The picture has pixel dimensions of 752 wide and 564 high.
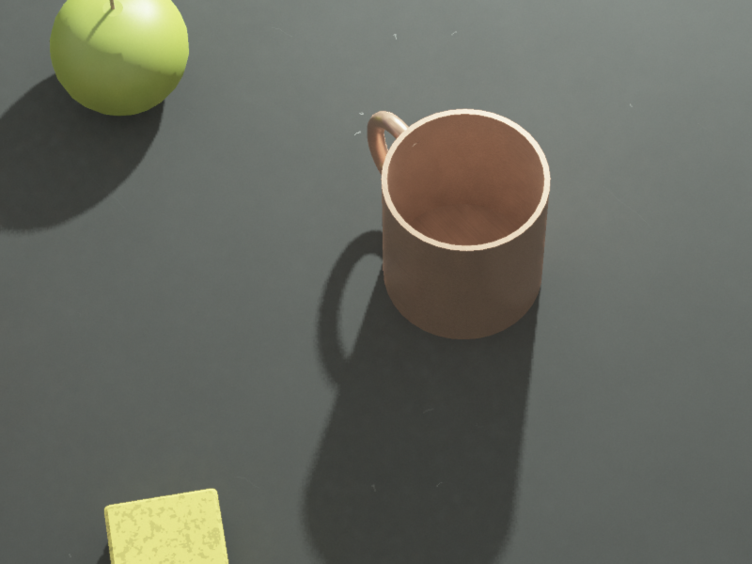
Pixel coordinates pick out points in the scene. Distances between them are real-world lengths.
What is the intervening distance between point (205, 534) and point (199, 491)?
26mm

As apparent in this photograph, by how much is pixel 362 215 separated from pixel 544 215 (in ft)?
0.46

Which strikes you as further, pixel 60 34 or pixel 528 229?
pixel 60 34

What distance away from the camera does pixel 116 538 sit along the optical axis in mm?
1309

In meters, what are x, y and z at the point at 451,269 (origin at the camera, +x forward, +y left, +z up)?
(1.343, -0.041, 0.007)

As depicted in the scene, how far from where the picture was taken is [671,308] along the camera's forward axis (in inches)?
55.74

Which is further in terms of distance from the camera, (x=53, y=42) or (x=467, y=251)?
(x=53, y=42)

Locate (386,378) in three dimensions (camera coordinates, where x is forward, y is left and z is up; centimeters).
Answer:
(139.5, -0.6, -5.4)

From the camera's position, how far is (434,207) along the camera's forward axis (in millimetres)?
1446

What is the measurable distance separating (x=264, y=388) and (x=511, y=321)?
144 mm

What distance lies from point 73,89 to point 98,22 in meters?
0.04

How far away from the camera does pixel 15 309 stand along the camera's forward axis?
4.662 ft

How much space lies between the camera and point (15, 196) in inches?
57.48

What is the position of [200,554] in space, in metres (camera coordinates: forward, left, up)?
(1.303, 0.091, -0.142)

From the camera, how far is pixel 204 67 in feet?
4.94

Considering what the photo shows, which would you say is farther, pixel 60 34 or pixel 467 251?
pixel 60 34

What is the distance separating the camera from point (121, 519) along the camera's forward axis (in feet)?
4.31

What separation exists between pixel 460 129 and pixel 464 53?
0.449 ft

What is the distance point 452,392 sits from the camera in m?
1.39

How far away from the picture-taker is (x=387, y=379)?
54.93 inches

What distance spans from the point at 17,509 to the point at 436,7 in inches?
16.05
